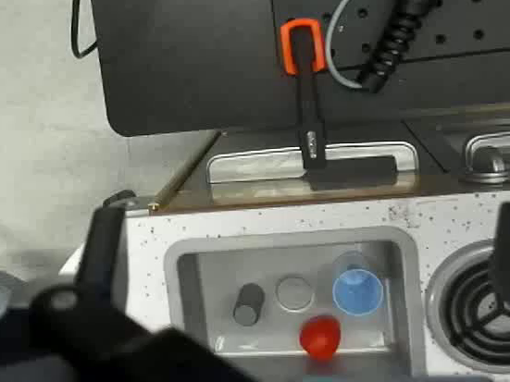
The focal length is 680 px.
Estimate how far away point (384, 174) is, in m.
0.741
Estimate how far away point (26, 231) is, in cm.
139.3
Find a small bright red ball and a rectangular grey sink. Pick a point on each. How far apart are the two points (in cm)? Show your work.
Small bright red ball: at (319, 338), depth ≈ 74.4 cm
Rectangular grey sink: at (286, 243), depth ≈ 68.8 cm
Gap in the image plane ≈ 12.0 cm
Depth gap = 74.4 - 68.8 = 5.6 cm
Total distance = √(gap in the image plane² + depth gap²) = √(12.0² + 5.6²) = 13.2 cm
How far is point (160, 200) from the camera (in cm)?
76.1
